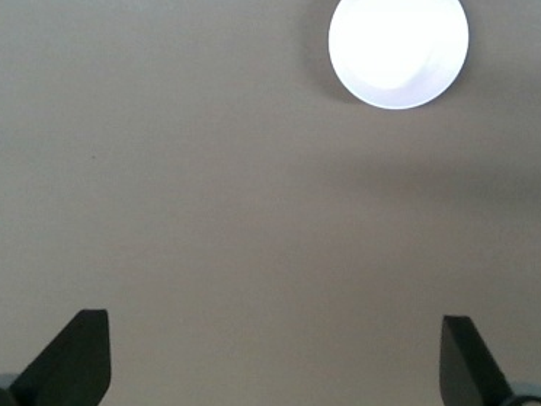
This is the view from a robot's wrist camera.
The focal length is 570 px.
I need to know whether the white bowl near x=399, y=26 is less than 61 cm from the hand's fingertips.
yes
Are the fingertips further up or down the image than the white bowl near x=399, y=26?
down
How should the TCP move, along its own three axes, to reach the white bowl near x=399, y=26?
9.0 cm right / 12.9 cm up / 36.2 cm forward
